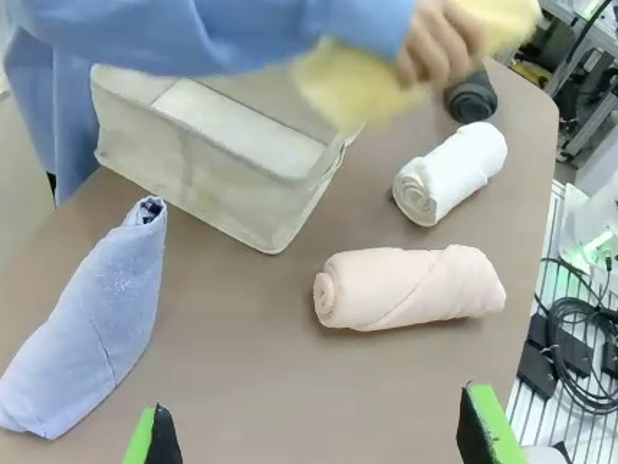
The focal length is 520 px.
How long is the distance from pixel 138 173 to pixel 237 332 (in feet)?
0.757

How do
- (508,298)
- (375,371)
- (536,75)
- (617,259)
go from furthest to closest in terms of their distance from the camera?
(536,75) → (617,259) → (508,298) → (375,371)

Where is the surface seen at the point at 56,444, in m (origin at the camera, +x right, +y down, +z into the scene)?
(-0.241, 0.204, 0.431)

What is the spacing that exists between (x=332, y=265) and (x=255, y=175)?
0.414 feet

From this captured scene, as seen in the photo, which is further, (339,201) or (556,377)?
(556,377)

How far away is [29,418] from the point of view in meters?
0.407

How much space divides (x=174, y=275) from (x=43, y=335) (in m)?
0.187

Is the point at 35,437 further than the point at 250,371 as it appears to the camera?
No

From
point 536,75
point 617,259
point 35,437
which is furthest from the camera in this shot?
point 536,75

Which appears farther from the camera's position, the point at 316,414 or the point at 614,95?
the point at 614,95

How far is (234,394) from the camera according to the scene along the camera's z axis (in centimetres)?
51.5

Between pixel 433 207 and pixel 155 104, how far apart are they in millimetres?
399

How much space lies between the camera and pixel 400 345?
60.1 cm

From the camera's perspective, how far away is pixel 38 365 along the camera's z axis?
0.401m

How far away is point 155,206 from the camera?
0.397 metres

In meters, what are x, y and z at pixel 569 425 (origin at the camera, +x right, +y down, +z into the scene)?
(0.454, 0.323, 0.775)

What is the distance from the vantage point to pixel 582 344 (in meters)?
0.860

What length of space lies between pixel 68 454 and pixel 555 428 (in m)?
0.737

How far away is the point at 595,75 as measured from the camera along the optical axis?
239.6 centimetres

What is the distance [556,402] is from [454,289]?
0.396 meters

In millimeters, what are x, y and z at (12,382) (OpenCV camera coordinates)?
(-275, 139, 416)

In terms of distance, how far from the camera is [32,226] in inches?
58.20

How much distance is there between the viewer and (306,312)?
59.1 cm
